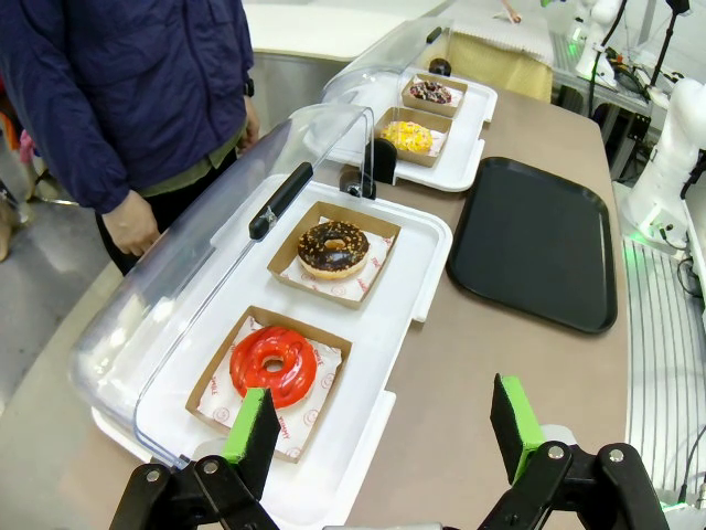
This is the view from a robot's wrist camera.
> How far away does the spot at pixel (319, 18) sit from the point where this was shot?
1319 mm
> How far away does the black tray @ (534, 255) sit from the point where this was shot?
564 mm
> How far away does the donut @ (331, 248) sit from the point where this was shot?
514 mm
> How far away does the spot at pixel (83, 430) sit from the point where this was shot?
1159 mm
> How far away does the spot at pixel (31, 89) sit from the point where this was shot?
368 mm
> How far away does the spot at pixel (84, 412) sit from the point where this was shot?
1204 mm
